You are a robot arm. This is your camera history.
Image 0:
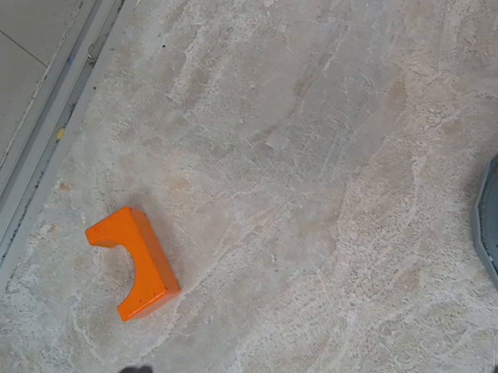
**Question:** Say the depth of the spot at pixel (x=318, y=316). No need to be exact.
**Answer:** roughly 11 inches

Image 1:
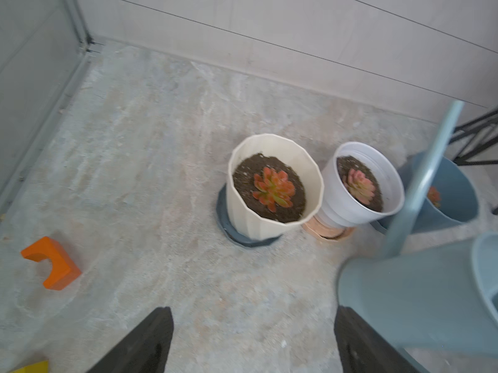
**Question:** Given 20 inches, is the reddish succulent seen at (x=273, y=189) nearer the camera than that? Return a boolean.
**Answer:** true

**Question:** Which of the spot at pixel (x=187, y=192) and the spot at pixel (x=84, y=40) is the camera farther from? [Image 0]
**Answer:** the spot at pixel (x=84, y=40)

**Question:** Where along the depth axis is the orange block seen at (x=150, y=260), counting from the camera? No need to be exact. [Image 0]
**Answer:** roughly 11 inches

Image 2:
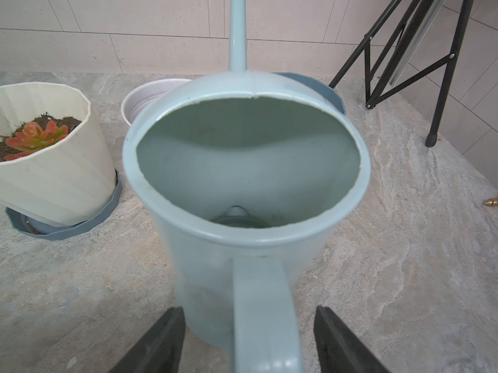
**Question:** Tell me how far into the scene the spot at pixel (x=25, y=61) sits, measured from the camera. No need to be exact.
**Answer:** roughly 22 inches

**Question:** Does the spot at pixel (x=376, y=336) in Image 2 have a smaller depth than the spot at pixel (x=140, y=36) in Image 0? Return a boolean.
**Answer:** true

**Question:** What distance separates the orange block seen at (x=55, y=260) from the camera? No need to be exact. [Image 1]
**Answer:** roughly 11 inches

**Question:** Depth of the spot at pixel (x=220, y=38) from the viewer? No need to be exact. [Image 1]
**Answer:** roughly 22 inches

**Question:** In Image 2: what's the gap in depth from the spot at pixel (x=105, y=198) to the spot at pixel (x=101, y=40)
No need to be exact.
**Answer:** roughly 10 inches

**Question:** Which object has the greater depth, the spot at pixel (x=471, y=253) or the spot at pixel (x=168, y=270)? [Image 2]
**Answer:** the spot at pixel (x=471, y=253)

